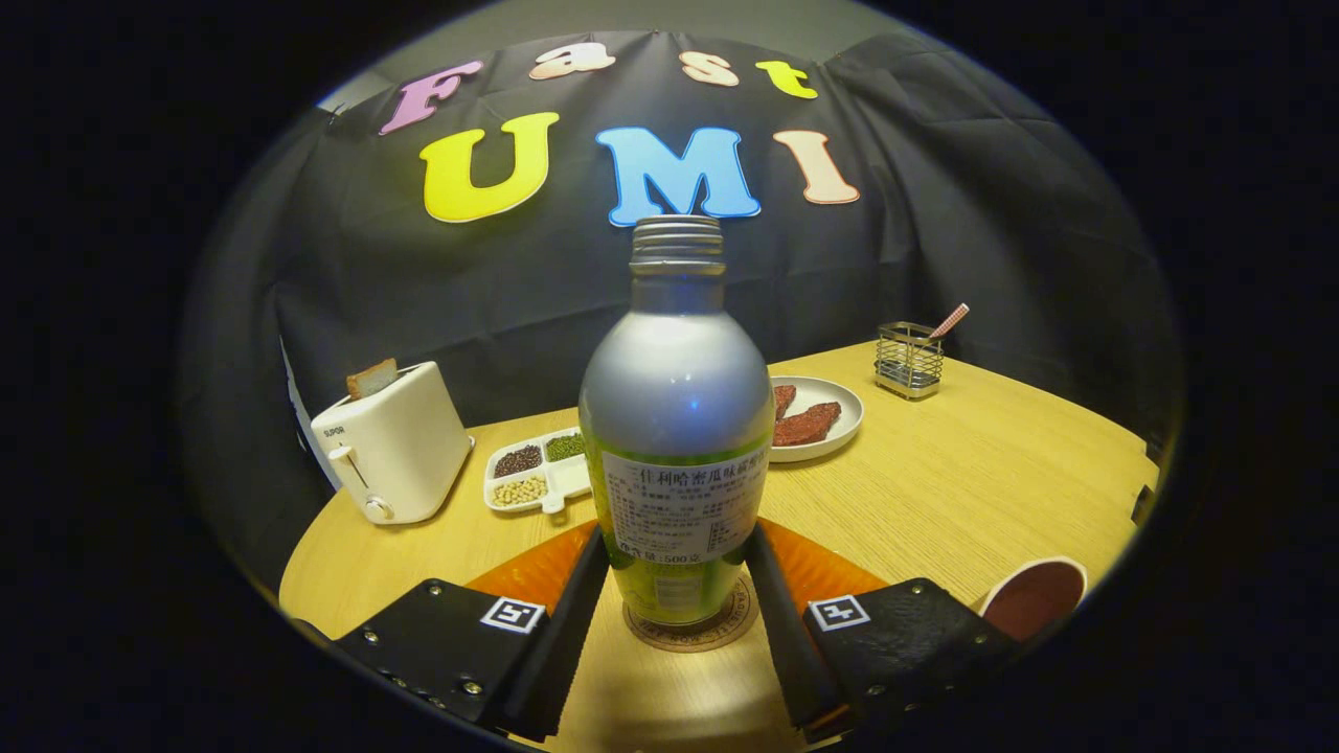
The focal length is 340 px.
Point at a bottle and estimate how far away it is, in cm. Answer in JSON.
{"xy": [676, 411], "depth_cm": 8.6}
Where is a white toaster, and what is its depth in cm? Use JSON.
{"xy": [392, 437], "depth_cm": 24.9}
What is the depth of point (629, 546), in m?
0.109
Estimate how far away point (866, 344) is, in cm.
68.6
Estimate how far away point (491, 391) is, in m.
0.597
